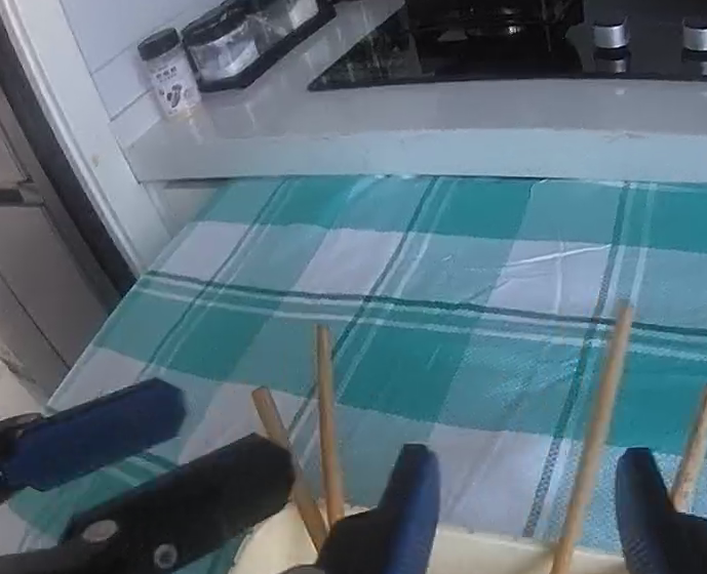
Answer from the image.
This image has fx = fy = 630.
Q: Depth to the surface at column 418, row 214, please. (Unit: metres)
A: 0.54 metres.
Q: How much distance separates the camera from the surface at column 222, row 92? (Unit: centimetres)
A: 80 centimetres.
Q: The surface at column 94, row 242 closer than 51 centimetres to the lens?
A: No.
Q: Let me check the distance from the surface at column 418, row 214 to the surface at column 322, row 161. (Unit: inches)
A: 5 inches.
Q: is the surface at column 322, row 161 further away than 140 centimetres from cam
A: No.
